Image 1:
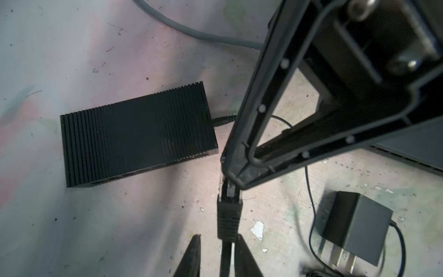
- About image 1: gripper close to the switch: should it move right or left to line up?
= left
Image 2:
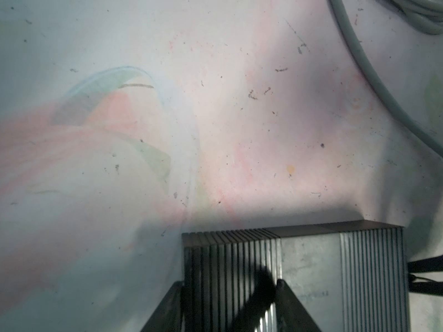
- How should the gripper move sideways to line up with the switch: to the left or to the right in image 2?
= right
